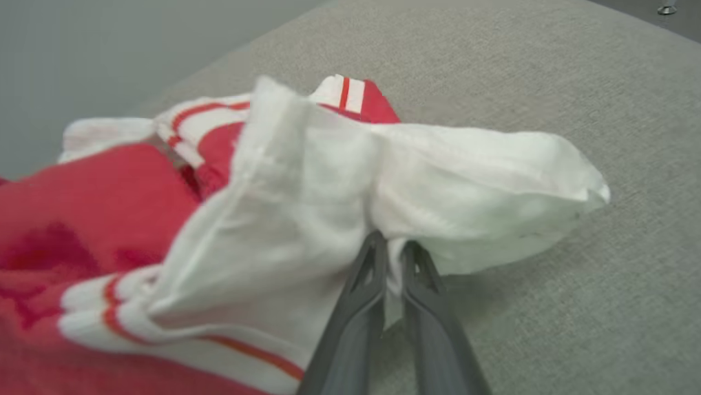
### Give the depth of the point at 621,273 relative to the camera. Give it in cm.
The point at 621,273 sits about 11.8 cm away.

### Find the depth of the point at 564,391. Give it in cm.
Roughly 10.4 cm from the viewpoint.

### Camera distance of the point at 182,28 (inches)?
Estimated at 22.7 in.

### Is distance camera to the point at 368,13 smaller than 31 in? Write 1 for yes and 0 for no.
1

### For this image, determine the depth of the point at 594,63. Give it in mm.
Looks like 186 mm.

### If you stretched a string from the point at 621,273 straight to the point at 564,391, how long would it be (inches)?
roughly 2.0 in

